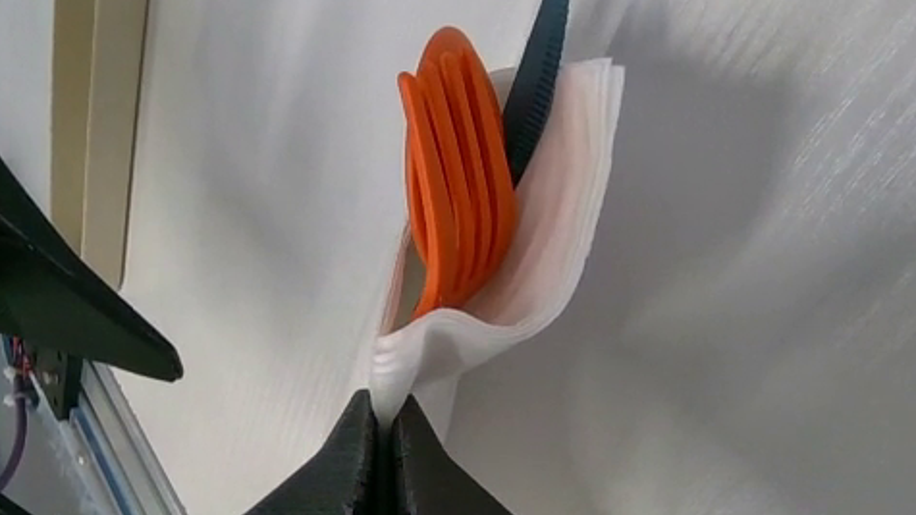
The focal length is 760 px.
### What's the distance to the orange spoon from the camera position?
13.1 centimetres

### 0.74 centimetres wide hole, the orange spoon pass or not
No

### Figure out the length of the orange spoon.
4.9 centimetres

